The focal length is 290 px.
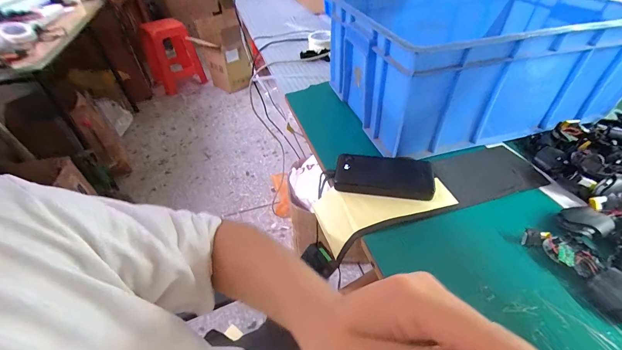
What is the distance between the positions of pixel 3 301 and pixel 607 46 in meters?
0.780

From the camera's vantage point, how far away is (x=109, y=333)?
0.197 meters

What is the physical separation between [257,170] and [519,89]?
146.4 cm

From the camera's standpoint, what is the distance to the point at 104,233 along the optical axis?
223 millimetres

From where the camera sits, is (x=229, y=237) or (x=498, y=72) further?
(x=498, y=72)

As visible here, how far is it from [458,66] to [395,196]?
209 millimetres

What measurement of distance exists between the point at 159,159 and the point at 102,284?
6.661 ft

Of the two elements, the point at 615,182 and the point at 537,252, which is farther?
the point at 615,182

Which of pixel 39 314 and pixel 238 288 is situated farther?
pixel 238 288

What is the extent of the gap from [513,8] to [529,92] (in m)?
0.412

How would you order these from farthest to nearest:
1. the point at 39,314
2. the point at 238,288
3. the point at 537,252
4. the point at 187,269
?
the point at 537,252 > the point at 238,288 > the point at 187,269 > the point at 39,314

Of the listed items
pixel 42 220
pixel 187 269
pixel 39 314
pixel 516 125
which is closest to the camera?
pixel 39 314

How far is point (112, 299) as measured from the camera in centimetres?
20.6

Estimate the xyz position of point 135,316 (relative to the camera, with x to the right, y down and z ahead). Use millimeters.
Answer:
(-133, 108, 219)

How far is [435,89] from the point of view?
0.429m

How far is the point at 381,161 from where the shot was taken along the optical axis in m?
0.488

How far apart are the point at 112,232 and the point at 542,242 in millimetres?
482

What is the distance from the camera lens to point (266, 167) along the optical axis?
1.778 m

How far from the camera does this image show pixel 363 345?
0.480ft

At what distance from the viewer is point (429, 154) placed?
1.713ft

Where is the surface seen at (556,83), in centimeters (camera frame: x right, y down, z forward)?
(42.8, -16.0, 50.2)

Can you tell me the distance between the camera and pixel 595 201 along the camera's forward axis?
0.409 m

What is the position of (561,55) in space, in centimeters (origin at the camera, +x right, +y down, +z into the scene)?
(39.7, -19.0, 45.7)
